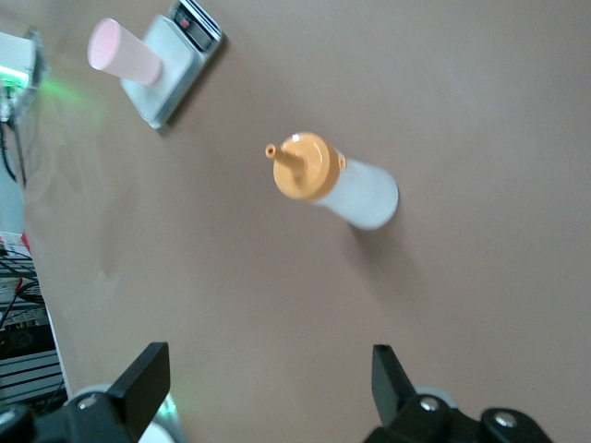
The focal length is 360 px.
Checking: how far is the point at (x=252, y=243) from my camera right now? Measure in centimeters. 50.5
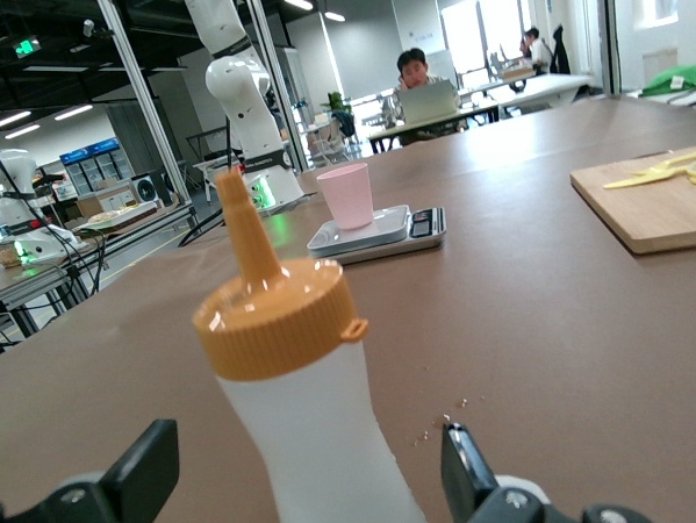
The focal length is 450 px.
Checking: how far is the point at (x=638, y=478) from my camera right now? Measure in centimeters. 22.2
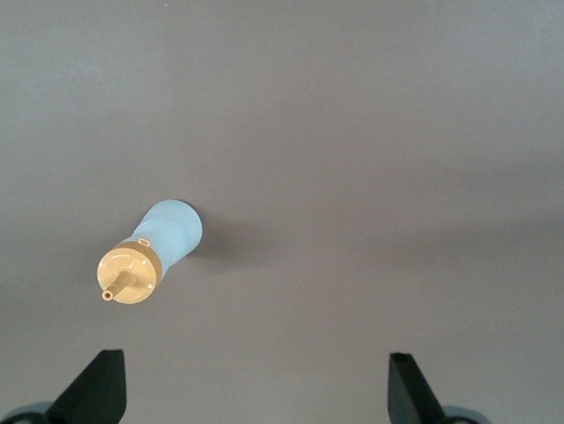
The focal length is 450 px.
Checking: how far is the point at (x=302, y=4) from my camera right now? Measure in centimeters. 48.8
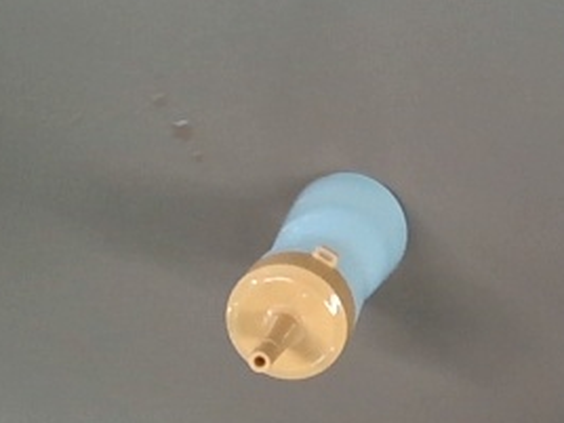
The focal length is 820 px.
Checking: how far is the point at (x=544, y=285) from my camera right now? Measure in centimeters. 47.2
